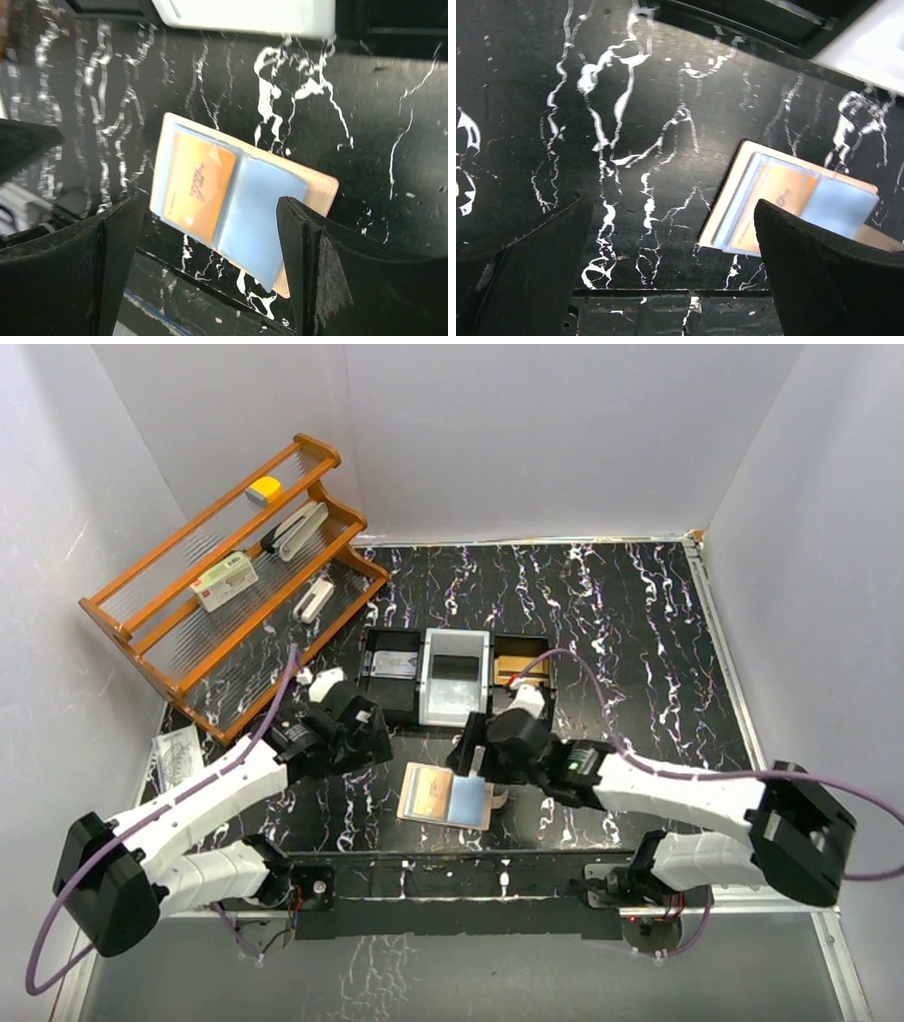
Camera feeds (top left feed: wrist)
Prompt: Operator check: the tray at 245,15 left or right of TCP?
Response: right

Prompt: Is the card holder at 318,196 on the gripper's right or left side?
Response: right

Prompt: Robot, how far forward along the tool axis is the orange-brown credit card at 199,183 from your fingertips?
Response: 2.3 inches

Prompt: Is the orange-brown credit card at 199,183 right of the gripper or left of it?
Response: left

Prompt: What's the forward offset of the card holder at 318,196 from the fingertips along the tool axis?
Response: 0.9 inches

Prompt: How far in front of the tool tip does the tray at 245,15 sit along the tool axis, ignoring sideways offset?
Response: 3.5 inches

